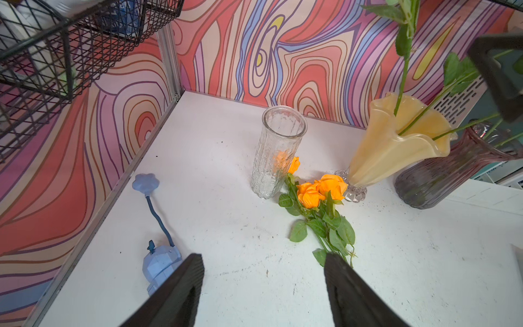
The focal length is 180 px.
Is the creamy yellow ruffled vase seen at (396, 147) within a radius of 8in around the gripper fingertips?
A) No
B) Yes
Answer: A)
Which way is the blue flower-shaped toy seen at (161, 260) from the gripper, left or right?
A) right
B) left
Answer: B)
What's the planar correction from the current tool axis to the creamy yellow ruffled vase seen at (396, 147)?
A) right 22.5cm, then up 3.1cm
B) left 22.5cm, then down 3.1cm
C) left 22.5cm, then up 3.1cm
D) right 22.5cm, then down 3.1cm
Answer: D)
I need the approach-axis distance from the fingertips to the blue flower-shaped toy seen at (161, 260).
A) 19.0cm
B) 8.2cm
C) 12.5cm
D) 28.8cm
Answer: C)
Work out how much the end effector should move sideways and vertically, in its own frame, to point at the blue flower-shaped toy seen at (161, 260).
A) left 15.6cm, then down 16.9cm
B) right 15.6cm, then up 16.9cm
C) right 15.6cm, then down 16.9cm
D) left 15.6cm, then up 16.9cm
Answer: A)
